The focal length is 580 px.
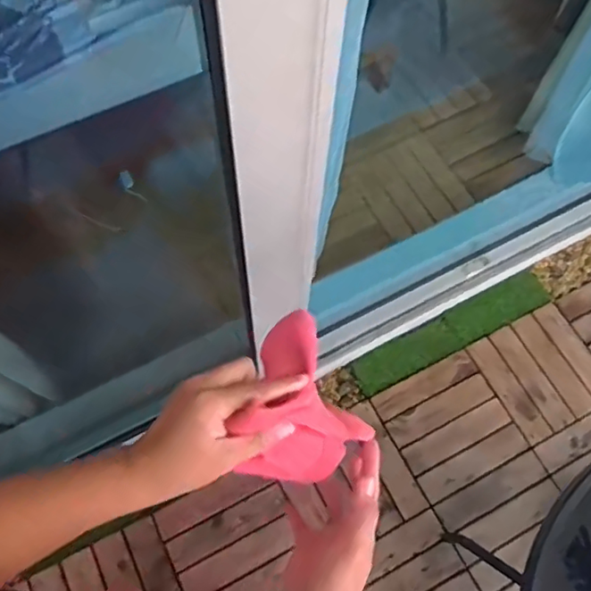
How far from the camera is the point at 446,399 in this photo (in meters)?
1.45

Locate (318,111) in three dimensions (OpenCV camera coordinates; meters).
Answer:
(0.022, -0.176, 0.551)

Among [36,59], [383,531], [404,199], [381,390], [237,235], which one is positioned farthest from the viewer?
[404,199]

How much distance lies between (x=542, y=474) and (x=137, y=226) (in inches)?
48.07

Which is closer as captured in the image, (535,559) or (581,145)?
(535,559)

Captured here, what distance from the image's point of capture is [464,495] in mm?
1358

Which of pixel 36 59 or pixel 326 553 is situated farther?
pixel 36 59

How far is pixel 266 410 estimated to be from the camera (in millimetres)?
435

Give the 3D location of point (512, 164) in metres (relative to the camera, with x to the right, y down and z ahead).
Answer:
(0.627, -0.377, 1.668)

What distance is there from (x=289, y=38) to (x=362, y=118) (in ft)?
4.68

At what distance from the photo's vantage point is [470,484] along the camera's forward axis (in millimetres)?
1366

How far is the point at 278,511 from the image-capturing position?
1301 mm

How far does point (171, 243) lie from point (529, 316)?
100.4 cm

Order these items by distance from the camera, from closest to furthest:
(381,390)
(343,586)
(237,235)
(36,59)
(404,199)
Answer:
(343,586)
(237,235)
(36,59)
(381,390)
(404,199)

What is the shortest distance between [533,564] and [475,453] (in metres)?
0.71

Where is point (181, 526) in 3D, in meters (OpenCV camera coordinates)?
(-0.261, 0.530, 1.326)

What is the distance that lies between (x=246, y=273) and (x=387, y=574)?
874mm

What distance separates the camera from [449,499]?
1.35 meters

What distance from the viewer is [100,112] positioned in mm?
1371

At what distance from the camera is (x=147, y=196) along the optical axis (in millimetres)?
1591

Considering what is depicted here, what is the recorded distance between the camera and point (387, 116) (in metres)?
1.85

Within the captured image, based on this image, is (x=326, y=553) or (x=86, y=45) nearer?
(x=326, y=553)

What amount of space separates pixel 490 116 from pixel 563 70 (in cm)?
27.9
